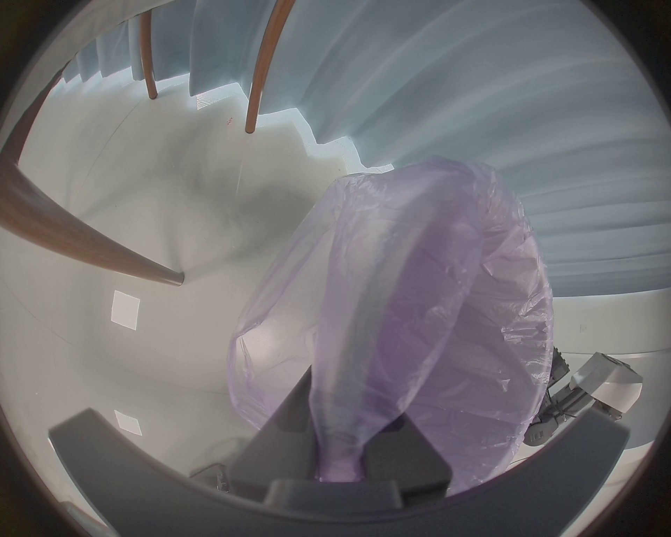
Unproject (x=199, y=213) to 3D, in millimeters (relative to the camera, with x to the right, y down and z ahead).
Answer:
(-309, -125, 342)

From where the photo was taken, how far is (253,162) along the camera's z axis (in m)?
0.405

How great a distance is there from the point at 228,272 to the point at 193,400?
0.319m

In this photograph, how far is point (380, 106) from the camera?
0.374 meters

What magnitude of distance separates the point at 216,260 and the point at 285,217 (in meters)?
0.196

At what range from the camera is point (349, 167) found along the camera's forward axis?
0.558 meters

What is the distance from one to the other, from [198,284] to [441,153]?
2.441 ft

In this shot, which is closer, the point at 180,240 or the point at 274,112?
the point at 180,240

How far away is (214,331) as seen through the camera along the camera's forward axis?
1.138 feet

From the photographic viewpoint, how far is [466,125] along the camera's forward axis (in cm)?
35.0

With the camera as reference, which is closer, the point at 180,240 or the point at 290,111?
the point at 180,240

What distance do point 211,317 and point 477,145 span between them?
80.5 centimetres

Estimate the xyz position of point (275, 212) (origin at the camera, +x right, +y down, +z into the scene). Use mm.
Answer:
(-151, -143, 433)

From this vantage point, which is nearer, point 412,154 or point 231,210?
point 231,210

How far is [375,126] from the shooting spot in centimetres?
41.9

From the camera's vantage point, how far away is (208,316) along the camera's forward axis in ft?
1.127

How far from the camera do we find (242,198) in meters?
0.392

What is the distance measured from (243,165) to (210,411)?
613mm

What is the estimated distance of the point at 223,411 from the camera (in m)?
0.324

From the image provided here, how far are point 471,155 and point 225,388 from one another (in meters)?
0.884

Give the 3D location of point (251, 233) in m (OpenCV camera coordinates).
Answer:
(-0.198, -0.084, 0.402)

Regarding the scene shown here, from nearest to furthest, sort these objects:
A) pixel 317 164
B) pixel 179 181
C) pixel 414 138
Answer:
1. pixel 179 181
2. pixel 414 138
3. pixel 317 164

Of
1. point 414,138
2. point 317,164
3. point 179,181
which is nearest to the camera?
point 179,181
